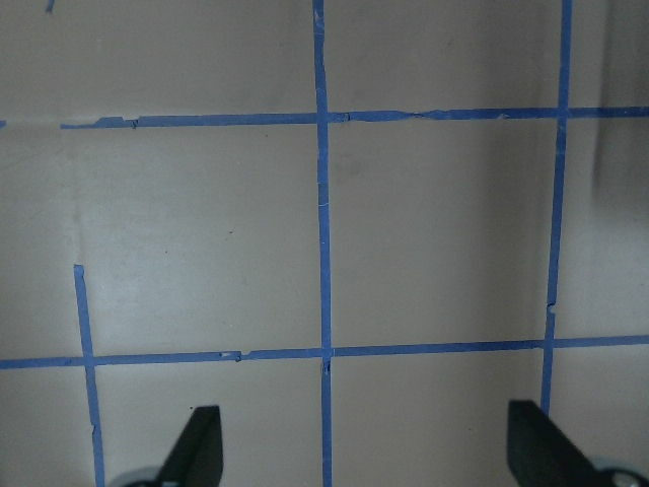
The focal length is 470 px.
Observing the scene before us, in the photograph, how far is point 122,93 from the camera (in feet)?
1.464

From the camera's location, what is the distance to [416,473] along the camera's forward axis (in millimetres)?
526

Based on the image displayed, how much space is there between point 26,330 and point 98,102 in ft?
0.799

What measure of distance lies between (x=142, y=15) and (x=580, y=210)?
471 mm

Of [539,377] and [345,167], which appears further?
[539,377]

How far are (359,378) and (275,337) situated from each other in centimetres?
10.2

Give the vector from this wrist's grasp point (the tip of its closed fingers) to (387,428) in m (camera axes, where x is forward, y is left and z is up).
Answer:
(0.356, -0.053, -0.147)

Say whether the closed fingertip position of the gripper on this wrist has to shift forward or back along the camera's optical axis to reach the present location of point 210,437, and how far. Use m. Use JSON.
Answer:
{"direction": "back", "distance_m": 0.029}

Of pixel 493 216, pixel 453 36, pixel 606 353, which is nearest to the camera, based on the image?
pixel 453 36

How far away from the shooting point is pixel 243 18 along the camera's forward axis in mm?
440

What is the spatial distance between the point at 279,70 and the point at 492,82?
208 mm

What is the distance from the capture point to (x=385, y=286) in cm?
48.9

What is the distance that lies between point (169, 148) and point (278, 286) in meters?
0.173

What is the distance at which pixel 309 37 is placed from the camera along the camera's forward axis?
445mm

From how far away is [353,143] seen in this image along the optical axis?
0.463m

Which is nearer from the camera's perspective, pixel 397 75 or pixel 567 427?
pixel 397 75

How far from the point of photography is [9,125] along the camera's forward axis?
44.6 centimetres

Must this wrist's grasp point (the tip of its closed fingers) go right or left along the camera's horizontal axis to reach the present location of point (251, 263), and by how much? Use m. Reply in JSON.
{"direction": "left", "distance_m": 0.091}

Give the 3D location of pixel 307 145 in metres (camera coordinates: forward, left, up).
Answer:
(0.462, 0.022, 0.093)

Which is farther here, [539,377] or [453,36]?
[539,377]

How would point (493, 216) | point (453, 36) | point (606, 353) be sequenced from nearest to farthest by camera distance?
1. point (453, 36)
2. point (493, 216)
3. point (606, 353)

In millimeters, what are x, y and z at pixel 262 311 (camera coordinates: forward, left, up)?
(487, 71, -74)

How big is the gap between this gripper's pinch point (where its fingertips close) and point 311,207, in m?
0.327

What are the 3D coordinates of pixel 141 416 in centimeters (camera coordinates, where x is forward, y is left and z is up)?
(50.0, 20.2, -18.8)

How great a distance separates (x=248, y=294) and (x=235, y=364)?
0.256 feet

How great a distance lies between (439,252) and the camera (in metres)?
0.485

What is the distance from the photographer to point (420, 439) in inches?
20.46
